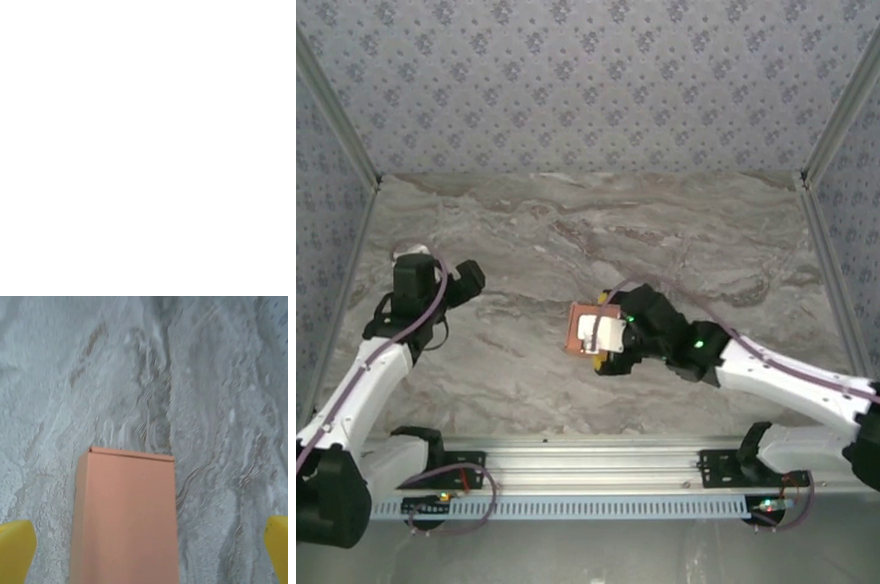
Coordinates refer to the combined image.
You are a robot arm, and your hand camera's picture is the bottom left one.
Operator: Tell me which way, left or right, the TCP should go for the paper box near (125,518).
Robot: Hmm, left.
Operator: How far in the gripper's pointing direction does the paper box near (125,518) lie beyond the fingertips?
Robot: Something like 9 cm.
